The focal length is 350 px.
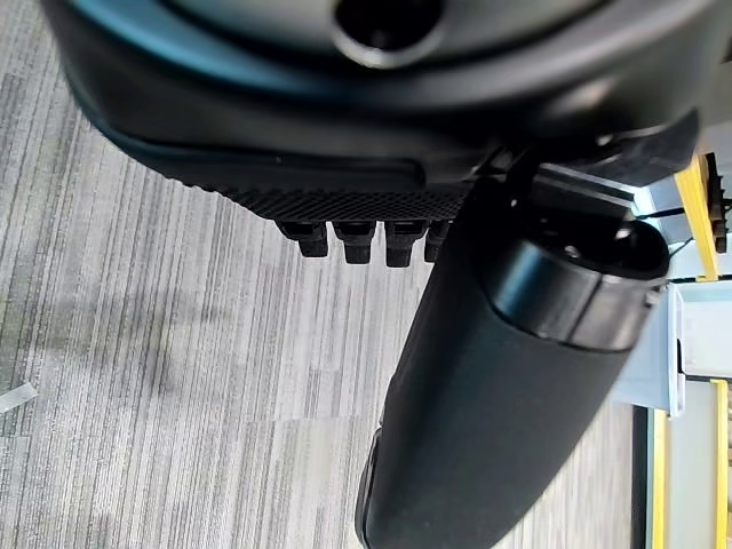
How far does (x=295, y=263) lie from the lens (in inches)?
28.85

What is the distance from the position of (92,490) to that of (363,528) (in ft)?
2.112

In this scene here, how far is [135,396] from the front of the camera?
0.548m

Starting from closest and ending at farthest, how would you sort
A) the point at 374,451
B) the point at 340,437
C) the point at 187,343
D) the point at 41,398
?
the point at 374,451 < the point at 41,398 < the point at 187,343 < the point at 340,437

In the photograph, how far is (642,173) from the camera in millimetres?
54

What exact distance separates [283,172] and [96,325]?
0.621 metres

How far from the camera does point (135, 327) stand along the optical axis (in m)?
0.550

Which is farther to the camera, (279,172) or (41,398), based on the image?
(41,398)

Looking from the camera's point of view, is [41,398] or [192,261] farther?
[192,261]

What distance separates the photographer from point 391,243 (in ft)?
0.495

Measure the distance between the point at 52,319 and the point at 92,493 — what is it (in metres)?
0.263

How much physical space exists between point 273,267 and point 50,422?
0.404 meters

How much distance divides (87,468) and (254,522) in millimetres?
305

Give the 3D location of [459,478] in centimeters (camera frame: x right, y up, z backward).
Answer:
(1.5, -3.7, -6.6)

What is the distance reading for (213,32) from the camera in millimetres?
40

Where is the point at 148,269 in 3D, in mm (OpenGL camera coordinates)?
(-381, 30, -562)

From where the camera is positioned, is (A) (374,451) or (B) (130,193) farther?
(B) (130,193)

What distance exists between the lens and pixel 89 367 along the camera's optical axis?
514 mm

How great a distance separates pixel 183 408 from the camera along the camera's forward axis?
0.591 metres

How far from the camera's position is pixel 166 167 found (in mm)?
61

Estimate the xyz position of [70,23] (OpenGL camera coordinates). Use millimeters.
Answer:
(-38, 32, -41)

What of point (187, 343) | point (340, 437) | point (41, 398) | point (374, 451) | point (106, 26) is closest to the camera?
point (106, 26)

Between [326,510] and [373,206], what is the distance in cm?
86.0
